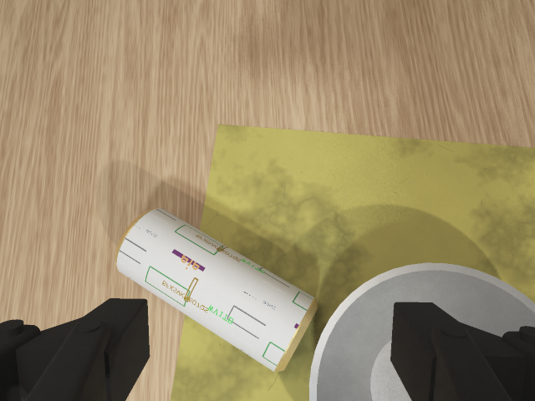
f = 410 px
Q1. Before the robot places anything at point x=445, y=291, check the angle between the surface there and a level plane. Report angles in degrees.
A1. 46°

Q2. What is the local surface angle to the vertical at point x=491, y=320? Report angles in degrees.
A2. 45°

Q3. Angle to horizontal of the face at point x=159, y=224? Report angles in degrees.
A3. 36°

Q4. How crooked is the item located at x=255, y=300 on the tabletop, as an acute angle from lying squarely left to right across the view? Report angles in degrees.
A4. 31°

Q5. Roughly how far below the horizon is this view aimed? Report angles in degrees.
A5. 73°

